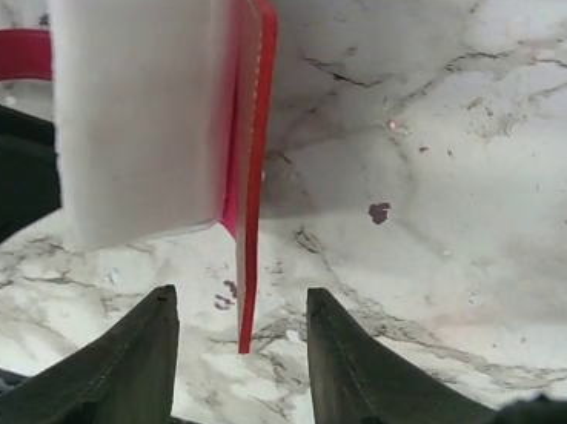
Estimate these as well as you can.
Prompt: If the goal is to move the gripper toward the stitched red cover seen at (11, 53), is the correct sideways direction left or right?
Response: left

Prompt: Compared to the stitched red cover seen at (11, 53), is the card holder seen at (203, 134) more to the left or to the right in this photo?
Response: right

Prompt: In the image, does the card holder seen at (203, 134) appear up or down from the stitched red cover seen at (11, 53)?
Response: down

